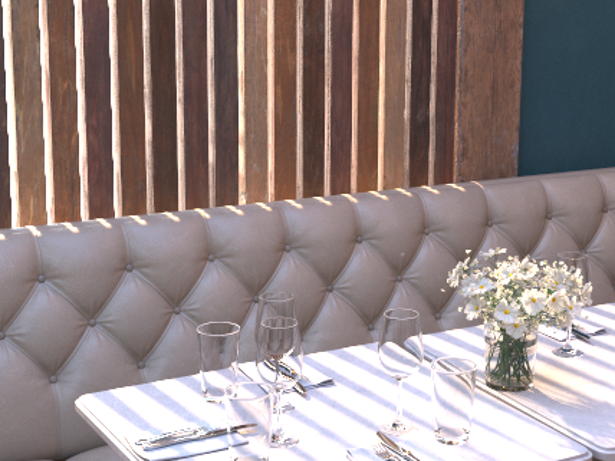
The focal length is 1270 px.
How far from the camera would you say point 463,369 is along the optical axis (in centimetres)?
254

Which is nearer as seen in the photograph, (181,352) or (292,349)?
(292,349)

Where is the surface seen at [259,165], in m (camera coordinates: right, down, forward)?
(-0.14, -0.20, 3.88)

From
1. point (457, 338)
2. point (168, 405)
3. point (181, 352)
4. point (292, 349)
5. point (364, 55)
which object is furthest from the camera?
point (364, 55)

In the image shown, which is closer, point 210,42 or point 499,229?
point 210,42

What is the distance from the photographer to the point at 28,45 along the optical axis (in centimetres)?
349

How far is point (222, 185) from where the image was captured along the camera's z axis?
12.6ft

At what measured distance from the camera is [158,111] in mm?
3698

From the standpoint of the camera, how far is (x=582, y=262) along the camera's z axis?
295cm

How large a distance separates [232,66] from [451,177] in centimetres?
88

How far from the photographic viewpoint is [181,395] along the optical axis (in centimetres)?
278

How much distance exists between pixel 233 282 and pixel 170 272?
0.63ft

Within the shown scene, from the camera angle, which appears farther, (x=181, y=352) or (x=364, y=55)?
(x=364, y=55)

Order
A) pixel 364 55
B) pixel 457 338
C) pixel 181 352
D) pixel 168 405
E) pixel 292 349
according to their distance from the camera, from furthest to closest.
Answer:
1. pixel 364 55
2. pixel 181 352
3. pixel 457 338
4. pixel 168 405
5. pixel 292 349

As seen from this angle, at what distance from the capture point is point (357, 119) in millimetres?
4002

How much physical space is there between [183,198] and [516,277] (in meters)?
1.37

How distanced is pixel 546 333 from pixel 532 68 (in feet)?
4.65

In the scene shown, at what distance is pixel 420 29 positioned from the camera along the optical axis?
159 inches

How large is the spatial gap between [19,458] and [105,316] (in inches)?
16.7

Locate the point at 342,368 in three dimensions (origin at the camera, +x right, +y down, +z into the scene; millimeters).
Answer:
(82, 317, 2943)

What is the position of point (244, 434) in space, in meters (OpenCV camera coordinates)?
(-0.11, 0.37, 2.35)

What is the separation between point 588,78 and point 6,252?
7.02 feet

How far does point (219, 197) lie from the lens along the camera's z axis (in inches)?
151
